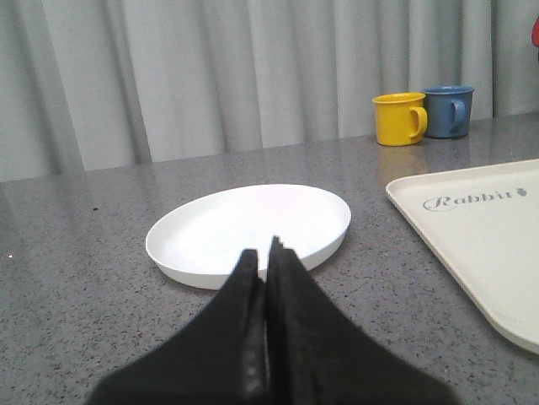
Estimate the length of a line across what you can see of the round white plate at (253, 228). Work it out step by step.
Physical span ≈ 17.7 cm
Edge pixels: (148, 256), (350, 211)
Span in pixels = √((350 - 148)² + (256 - 211)²) = 207 px
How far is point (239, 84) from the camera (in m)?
0.695
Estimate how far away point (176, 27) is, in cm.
65.2
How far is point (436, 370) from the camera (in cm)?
21.4
